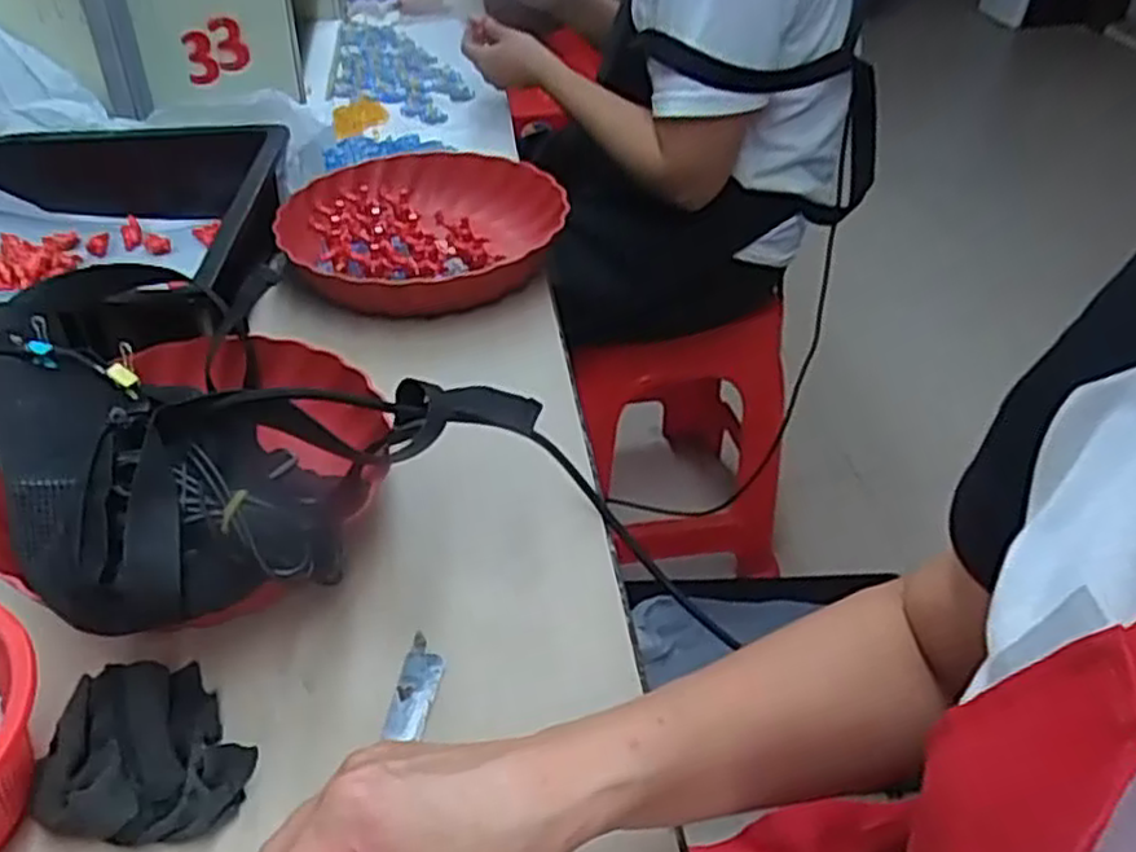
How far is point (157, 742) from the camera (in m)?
0.402
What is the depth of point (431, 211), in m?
0.761
